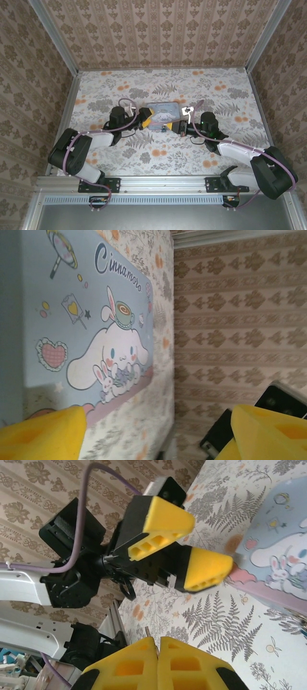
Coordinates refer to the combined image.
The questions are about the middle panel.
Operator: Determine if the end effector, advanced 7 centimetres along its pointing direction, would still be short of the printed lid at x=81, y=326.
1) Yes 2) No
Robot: 2
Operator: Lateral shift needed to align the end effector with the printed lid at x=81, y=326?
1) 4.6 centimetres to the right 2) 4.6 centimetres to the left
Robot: 2
